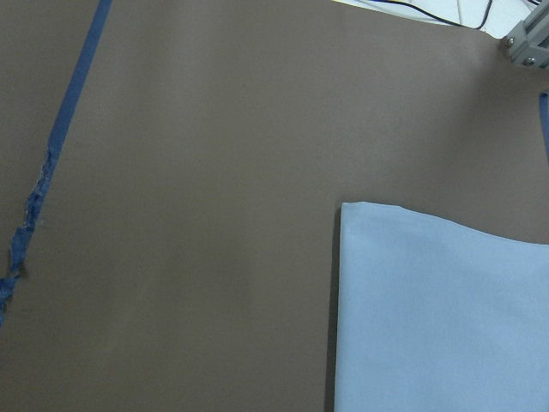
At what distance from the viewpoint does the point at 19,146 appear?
269 mm

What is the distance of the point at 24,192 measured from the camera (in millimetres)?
258

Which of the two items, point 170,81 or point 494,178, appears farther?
point 494,178

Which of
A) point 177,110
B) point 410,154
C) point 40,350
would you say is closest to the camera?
point 40,350

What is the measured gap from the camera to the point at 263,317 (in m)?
0.259

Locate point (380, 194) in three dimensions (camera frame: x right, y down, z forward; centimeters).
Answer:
(8.2, -1.1, 31.0)

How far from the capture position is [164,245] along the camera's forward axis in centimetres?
26.3

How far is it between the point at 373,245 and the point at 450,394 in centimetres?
10.9

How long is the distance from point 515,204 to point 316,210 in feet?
0.569

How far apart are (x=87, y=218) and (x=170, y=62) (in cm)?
14.0

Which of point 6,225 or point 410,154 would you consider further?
point 410,154

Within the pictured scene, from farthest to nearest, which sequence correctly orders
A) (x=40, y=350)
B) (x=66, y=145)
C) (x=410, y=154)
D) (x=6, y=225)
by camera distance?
1. (x=410, y=154)
2. (x=66, y=145)
3. (x=6, y=225)
4. (x=40, y=350)

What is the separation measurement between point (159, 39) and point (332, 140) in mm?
162

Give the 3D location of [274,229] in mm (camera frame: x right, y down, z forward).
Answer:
(-1, 15, 282)

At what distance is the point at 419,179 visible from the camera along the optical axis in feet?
1.053

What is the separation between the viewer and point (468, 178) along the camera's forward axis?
33.1cm

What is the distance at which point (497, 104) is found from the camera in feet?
1.205

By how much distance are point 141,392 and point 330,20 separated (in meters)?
0.336

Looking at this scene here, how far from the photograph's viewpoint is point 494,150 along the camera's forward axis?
1.138 feet

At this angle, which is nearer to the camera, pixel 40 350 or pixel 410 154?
pixel 40 350

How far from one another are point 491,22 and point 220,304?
585mm

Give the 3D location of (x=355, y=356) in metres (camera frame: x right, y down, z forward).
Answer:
(0.052, 0.097, 0.260)

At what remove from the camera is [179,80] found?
312 mm
